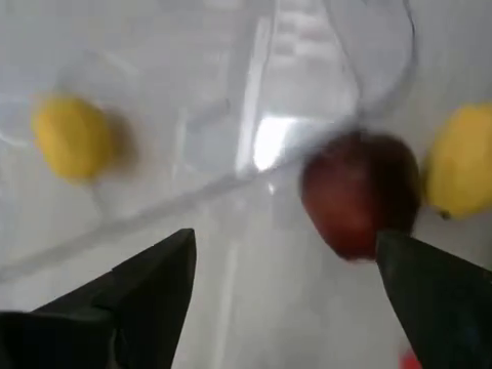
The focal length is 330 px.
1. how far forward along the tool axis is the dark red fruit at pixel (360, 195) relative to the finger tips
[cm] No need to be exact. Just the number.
6
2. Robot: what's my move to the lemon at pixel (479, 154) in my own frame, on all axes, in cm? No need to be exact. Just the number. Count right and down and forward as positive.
(11, -1, 8)
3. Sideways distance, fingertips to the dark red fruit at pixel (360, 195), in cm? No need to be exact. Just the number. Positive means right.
4
